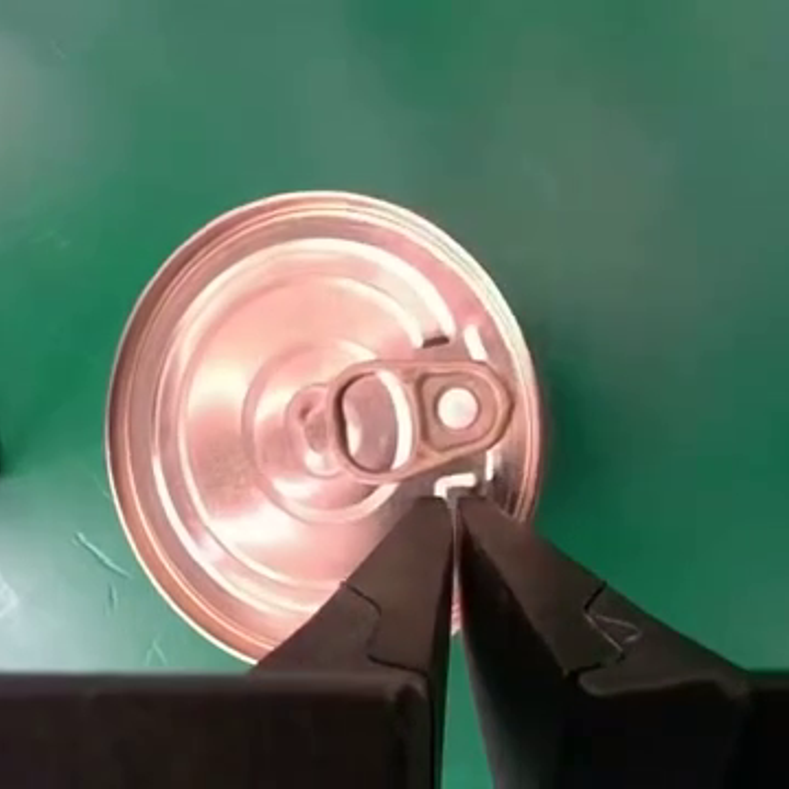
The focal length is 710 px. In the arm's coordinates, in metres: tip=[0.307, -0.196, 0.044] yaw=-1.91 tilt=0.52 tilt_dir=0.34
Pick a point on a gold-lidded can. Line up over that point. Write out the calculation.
Gold-lidded can: pixel (323, 421)
Spot straight below the gripper: (509, 498)
Offset right in the image ≈ -0.024 m
Offset up in the image ≈ 0.016 m
Image right, in the arm's axes = (cos(yaw), sin(yaw)) = (cos(-1.91), sin(-1.91)) = (-0.333, -0.943)
Image up, in the arm's axes = (-sin(yaw), cos(yaw)) = (0.943, -0.333)
Move = offset right × image right + offset up × image up = -0.024 × (-0.333, -0.943) + 0.016 × (0.943, -0.333) = (0.023, 0.017) m
New position = tip + move = (0.307, -0.196) + (0.023, 0.017) = (0.330, -0.179) m
Length of the move = √(0.023² + 0.017²) = 0.029 m
Lined up before moving (within 0.02 m)? 0.029 ≥ 0.02, so no
